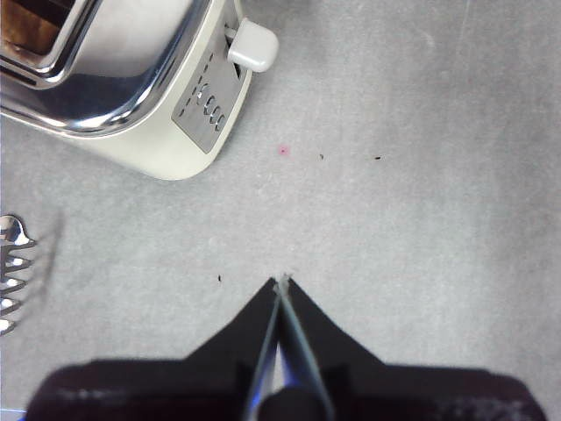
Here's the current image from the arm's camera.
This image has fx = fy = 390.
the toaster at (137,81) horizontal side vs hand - left
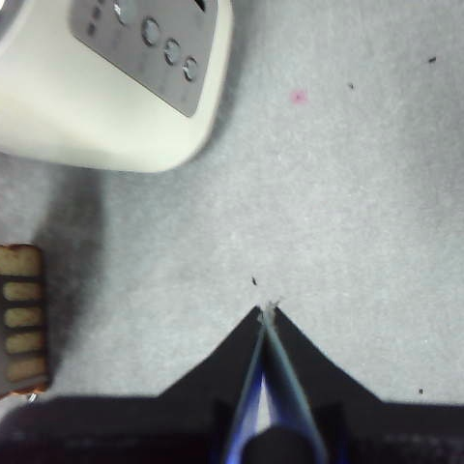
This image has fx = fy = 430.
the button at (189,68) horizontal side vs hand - left
